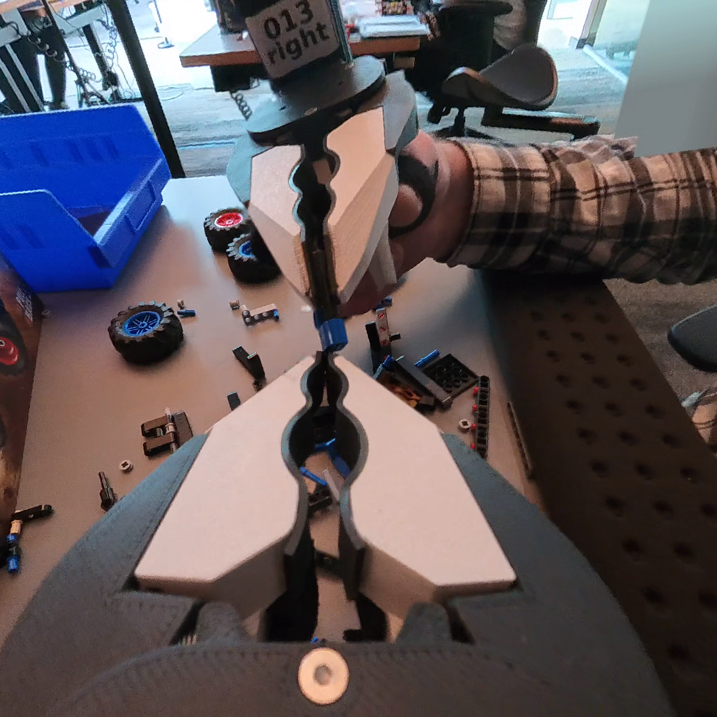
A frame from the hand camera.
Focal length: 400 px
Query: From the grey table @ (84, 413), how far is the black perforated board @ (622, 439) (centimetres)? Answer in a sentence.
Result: The grey table @ (84, 413) and the black perforated board @ (622, 439) are 36.5 centimetres apart.
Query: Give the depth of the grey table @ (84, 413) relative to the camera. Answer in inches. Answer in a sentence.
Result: Looking through the camera, the grey table @ (84, 413) is about 11.2 inches away.
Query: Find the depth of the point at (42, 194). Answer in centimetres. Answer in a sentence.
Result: Measured from the camera, the point at (42, 194) is 31.2 centimetres away.
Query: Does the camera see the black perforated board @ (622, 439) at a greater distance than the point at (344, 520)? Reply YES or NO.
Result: YES
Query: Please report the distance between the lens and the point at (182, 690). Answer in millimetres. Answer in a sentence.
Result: The depth of the point at (182, 690) is 42 millimetres.
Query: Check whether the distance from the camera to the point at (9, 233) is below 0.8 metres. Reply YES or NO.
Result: YES
